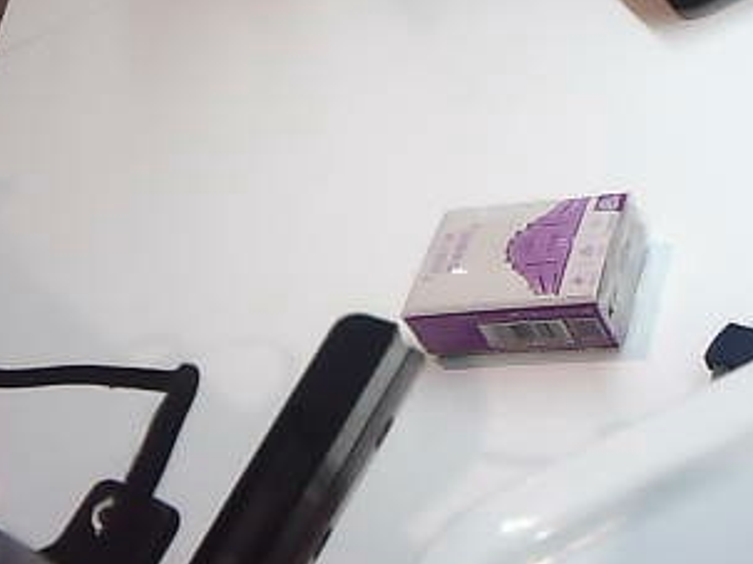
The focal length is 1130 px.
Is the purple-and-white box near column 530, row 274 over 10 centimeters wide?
no

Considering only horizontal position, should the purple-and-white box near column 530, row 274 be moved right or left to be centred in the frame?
left

